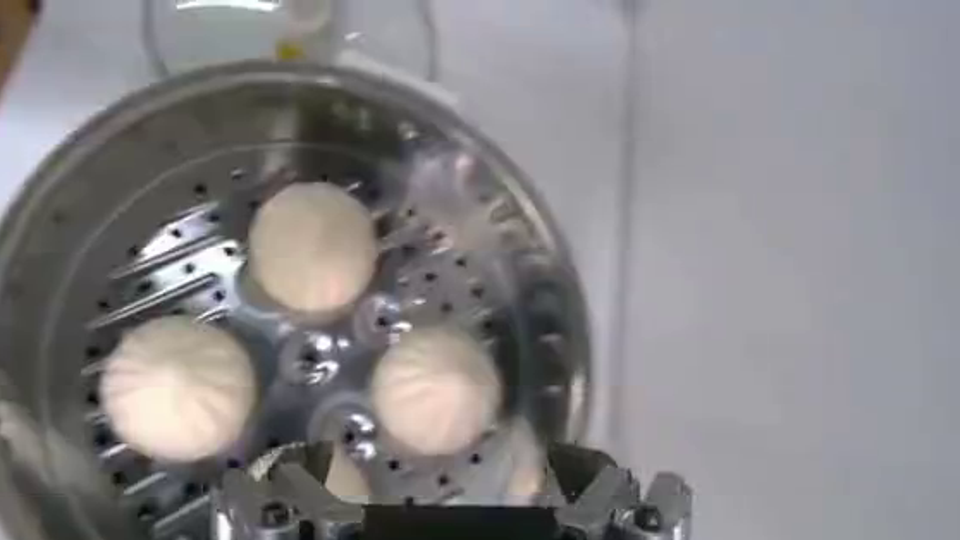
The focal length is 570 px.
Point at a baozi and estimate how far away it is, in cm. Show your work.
Position in the image: (310, 246)
Edges: (259, 211), (367, 284)
Size in the image = sqrt((367 - 259)^2 + (284 - 211)^2) = 130 px
True size ≈ 7.6 cm
Distance = focal length * true size / size in the image = 570 * 7.6 / 130 = 33.3 cm
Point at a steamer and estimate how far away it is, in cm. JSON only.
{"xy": [33, 277], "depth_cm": 27.9}
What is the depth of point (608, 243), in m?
0.61
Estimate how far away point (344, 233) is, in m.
0.33
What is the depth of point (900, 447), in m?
0.64
